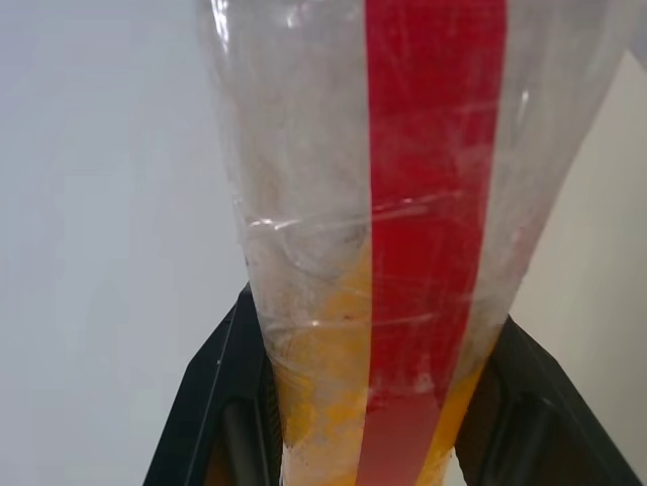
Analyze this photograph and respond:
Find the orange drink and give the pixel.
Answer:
[324,390]

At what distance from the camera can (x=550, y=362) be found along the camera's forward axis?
6.8 cm

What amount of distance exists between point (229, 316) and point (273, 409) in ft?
0.058

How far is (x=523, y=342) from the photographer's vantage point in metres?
0.068

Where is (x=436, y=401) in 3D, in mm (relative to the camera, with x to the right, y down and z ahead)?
(17, 25, 63)

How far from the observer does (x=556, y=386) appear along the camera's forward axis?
6.4 centimetres

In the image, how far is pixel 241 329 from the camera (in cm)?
6.8

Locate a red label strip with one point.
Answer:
(431,204)

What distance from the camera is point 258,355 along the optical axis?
63 mm

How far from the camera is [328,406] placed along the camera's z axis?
2.54 inches

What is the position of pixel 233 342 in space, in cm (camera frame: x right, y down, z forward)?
(-1.6, 1.7, 6.7)

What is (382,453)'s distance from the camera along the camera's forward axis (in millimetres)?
67

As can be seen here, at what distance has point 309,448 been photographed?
0.069m

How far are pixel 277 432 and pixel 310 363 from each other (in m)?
0.018
